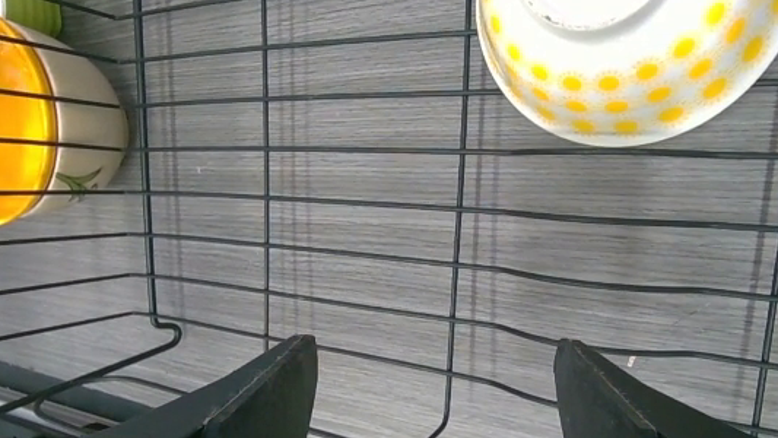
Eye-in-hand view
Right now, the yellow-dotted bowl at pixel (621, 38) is 12 cm from the gripper tips.
